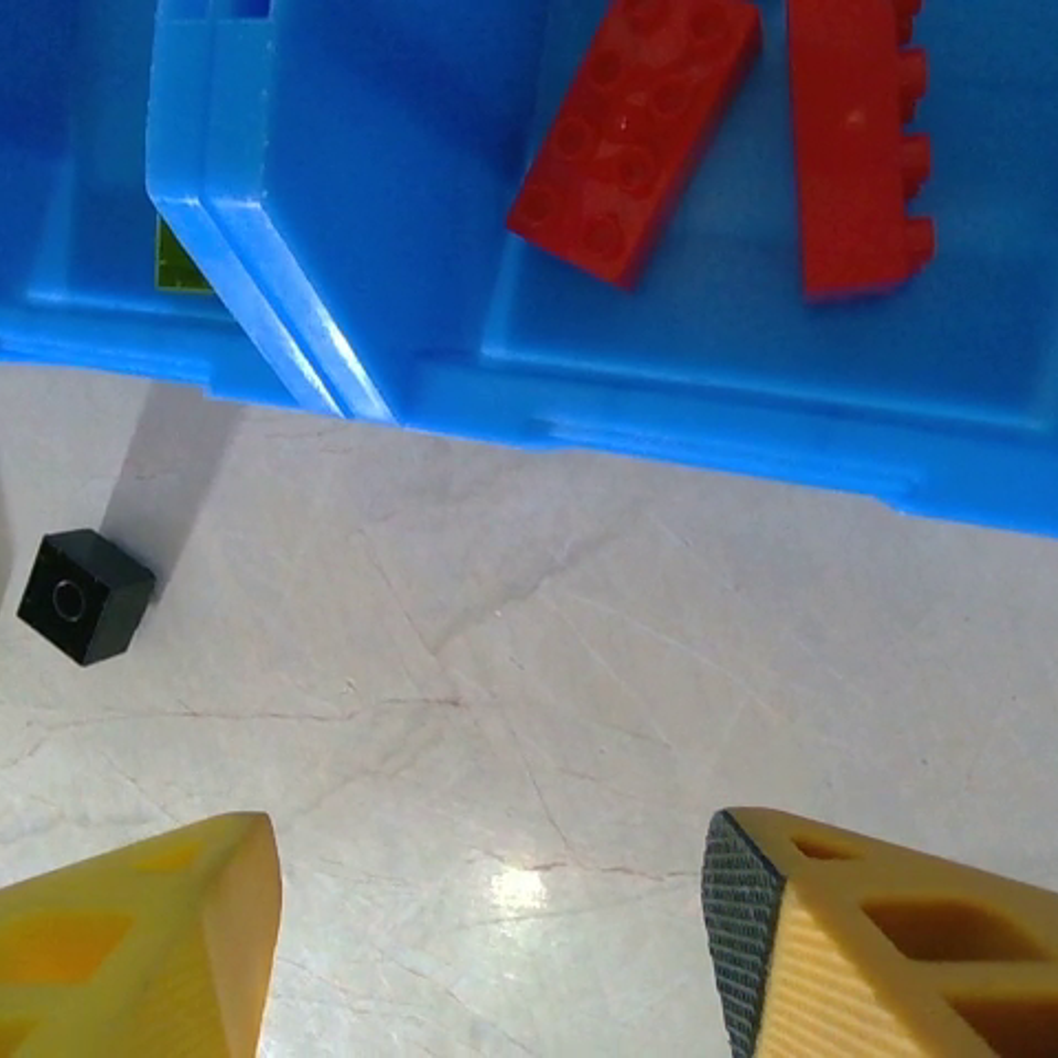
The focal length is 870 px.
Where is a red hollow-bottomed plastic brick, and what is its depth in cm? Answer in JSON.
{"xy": [662, 71], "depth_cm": 19.2}
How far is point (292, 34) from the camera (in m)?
0.127
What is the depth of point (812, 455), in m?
0.159
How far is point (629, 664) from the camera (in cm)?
23.4
